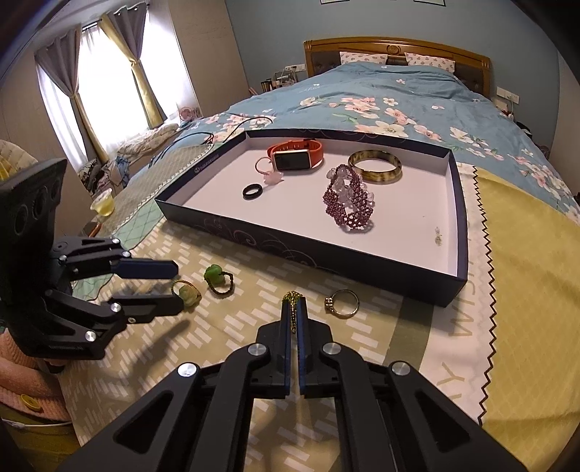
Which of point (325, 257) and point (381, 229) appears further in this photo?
point (381, 229)

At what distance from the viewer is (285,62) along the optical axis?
1851mm

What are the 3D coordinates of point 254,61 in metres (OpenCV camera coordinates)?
(-0.456, -2.339, 1.975)

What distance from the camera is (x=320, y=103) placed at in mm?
599

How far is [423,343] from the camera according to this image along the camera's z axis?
107 millimetres

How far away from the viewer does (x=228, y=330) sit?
0.138 meters

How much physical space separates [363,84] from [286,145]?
3.218 feet

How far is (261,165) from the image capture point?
280 millimetres

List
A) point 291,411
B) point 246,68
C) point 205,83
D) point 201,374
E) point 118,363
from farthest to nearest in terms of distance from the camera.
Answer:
1. point 246,68
2. point 205,83
3. point 118,363
4. point 291,411
5. point 201,374

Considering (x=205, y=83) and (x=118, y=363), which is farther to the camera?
(x=205, y=83)

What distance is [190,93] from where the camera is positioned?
181.3 centimetres

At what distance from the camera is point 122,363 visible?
127 millimetres

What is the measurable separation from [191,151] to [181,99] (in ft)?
7.965

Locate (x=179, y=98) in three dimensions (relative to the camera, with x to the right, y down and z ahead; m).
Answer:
(-1.309, -1.786, 1.914)

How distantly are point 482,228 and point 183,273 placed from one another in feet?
0.906

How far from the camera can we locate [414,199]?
187mm

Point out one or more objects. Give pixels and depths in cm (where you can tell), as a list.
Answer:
- gold ring (292, 298)
- tray (458, 214): 14.0 cm

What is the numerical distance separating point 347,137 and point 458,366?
0.873ft
